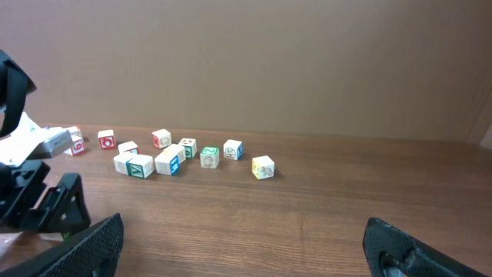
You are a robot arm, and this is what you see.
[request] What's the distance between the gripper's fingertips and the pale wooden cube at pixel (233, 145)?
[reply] ~41.0 cm.
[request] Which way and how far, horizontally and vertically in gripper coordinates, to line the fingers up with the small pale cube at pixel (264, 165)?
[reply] Right 3.4 cm, down 15.6 cm.
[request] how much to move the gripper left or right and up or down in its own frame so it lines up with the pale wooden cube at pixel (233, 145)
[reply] Left 2.3 cm, down 15.2 cm.
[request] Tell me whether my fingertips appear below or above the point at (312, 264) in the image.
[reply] Above.
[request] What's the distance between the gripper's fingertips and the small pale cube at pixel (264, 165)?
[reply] ~34.9 cm.
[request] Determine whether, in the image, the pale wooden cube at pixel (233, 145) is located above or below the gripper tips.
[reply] Above.
